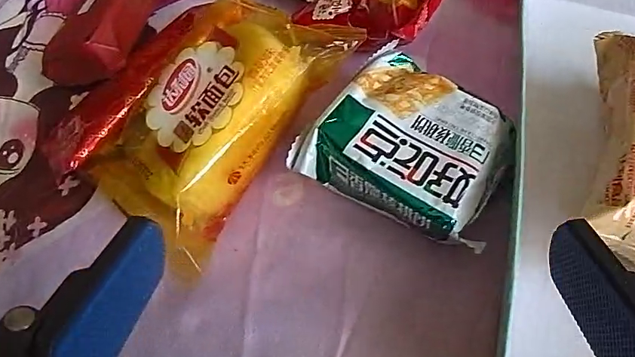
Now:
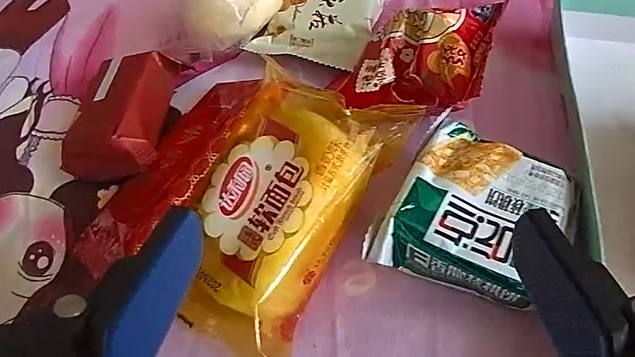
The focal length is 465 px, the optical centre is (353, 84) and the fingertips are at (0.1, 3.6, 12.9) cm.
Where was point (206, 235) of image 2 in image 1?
[147, 128]
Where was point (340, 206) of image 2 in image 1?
[270, 112]
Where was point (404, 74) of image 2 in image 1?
[358, 5]
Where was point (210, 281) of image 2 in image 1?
[144, 170]
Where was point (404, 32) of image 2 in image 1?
out of view
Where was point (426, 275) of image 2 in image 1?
[348, 194]
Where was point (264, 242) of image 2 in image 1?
[194, 136]
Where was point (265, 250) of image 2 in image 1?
[193, 143]
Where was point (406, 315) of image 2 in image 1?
[323, 230]
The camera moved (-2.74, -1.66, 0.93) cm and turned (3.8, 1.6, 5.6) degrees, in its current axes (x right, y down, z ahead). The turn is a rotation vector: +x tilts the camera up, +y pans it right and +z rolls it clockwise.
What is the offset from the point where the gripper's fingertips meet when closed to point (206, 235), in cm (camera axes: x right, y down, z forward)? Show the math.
Match in image 1: (147, 128)
Lens distortion: too large to triangulate
Depth ≈ 14.2 cm
Right of the camera ≈ -4.8 cm
Down from the camera ≈ 5.0 cm
From the fingertips = (right, down, depth) − fingertips = (-4.8, 5.0, 14.2) − (0.1, 3.6, 12.9) = (-4.9, 1.4, 1.3) cm
Would closing now pinch that exact spot? maybe
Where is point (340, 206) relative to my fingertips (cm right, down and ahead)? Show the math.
Match in image 1: (270, 112)
Lens distortion: small
With the camera's turn undone = (270, 112) rotated by (-3.8, -1.6, -5.6) degrees = (261, 152)
Parallax in x = 261 − 340 = -79 px
Pixels from centre = 261 − 353 = -92 px
Depth = (focal length × move right − pixels from centre × move ahead) ÷ parallax = (465 × (-2.74) − (-92) × 0.93) ÷ (-79) = (-1274.1 − (-85.56)) ÷ (-79) = -1188.54 ÷ (-79) = 15.0 cm
Right of the camera = (x − centre x) × depth ÷ focal length = (340 − 353) × 15.0 ÷ 465 = -0.4 cm
Down from the camera = (y − centre y) × depth ÷ focal length = (206 − 84) × 15.0 ÷ 465 = 3.9 cm
From the fingertips = (right, down, depth) − fingertips = (-0.4, 3.9, 15.0) − (0.1, 3.6, 12.9) = (-0.5, 0.3, 2.1) cm
Would closing now pinch that exact spot? no
